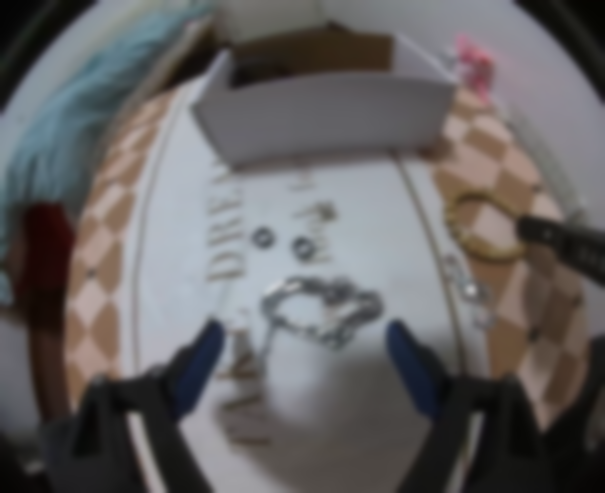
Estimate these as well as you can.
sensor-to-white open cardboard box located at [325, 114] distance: 13 cm.
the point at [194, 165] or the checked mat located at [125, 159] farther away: The checked mat located at [125, 159].
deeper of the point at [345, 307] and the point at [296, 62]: The point at [296, 62].
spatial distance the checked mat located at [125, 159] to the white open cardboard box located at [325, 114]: 27 cm.
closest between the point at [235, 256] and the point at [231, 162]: The point at [235, 256].
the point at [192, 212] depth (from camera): 17 cm.
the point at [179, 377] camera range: 7 cm.
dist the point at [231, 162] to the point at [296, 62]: 13 cm.
